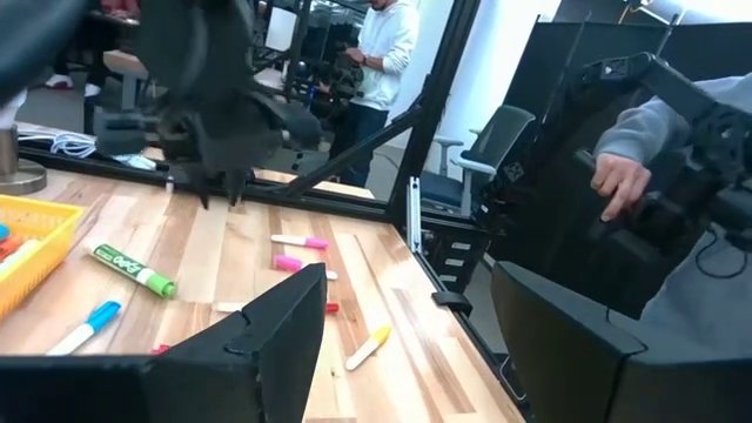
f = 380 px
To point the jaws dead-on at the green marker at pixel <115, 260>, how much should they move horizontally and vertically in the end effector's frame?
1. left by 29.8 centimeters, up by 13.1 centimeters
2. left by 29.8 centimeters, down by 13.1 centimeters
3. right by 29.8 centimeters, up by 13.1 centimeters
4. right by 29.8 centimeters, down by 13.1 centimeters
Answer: 2
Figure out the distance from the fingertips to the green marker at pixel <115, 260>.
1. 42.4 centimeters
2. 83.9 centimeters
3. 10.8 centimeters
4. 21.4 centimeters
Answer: 1
